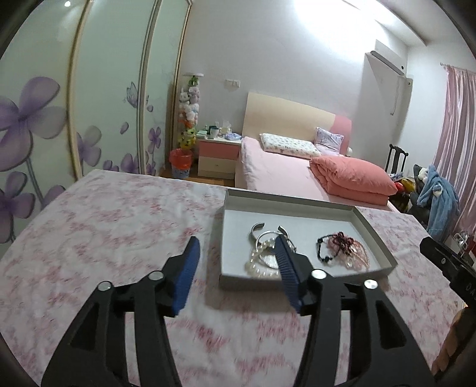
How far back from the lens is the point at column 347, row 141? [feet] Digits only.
7.1
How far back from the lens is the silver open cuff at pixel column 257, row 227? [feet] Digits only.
1.1
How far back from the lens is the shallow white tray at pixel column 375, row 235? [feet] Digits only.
1.0
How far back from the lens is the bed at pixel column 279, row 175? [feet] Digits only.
4.5
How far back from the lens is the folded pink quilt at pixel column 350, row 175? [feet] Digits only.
3.8
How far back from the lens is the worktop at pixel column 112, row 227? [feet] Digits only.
0.9
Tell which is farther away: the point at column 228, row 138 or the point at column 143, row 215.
point at column 228, row 138
